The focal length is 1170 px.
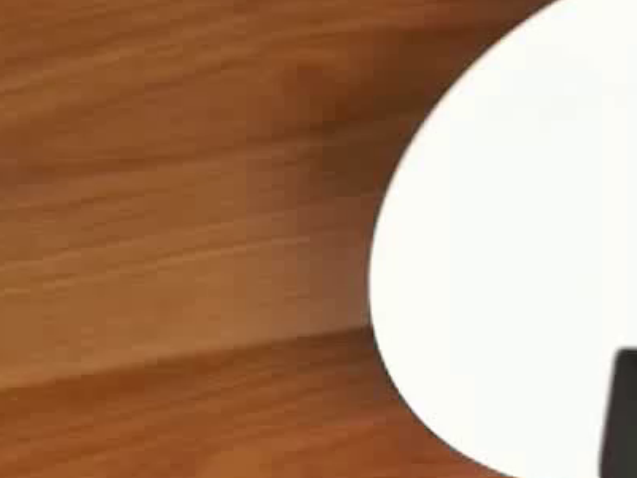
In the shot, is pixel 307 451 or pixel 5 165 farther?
pixel 307 451

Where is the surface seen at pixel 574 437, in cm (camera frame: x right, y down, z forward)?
(9.8, 7.9, 48.5)

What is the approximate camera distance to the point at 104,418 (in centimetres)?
50.3

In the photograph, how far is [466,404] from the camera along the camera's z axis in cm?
45.9

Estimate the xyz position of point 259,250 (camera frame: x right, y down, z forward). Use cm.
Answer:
(-2.4, 0.5, 47.8)

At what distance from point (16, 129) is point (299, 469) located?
0.680ft

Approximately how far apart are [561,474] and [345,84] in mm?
172

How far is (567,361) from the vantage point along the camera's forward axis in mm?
501

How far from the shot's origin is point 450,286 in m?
0.467

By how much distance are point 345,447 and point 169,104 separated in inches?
7.28

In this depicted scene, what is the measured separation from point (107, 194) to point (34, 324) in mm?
68

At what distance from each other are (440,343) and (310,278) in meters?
0.063

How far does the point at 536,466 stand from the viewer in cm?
46.9

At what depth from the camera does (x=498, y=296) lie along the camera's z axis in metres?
0.492

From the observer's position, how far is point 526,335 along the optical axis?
0.498m

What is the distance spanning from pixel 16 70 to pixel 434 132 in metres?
0.153

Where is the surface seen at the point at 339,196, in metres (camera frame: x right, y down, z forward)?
(0.007, -0.017, 0.473)

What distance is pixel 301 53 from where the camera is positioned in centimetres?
44.1

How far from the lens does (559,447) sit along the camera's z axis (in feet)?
1.576

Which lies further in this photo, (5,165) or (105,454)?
(105,454)
